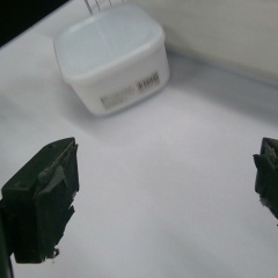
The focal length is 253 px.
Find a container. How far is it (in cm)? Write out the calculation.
Pixel: (111, 54)
Edges: (66, 82), (163, 33)
Apparent size = √((163 − 66)² + (82 − 33)²) = 109 px
Real size ≈ 10.7 cm
Distance from the camera = focal length × real size ÷ apparent size = 253 × 10.7 ÷ 109 = 24.8 cm
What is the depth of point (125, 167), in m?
0.243
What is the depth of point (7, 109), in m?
0.352
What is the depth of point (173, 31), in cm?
33.5
